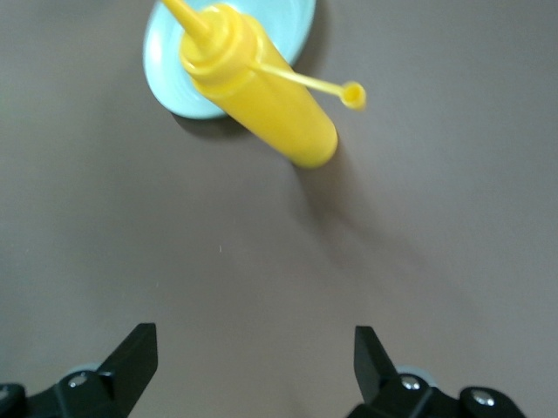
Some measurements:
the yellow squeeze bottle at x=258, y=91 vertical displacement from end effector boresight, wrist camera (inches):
up by 4.7
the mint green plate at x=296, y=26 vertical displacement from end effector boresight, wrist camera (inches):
up by 8.2
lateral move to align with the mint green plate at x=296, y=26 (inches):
right by 1.0
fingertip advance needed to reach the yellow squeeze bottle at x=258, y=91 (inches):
1.0
